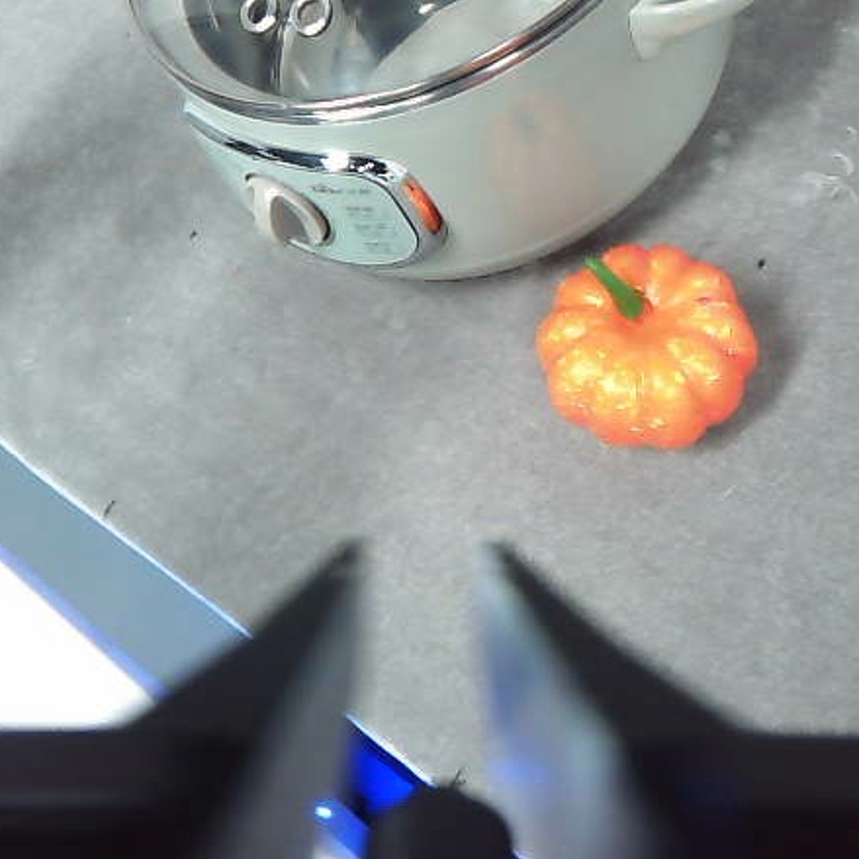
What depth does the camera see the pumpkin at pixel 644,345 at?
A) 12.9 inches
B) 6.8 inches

A)

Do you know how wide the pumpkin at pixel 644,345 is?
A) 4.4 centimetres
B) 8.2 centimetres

B)

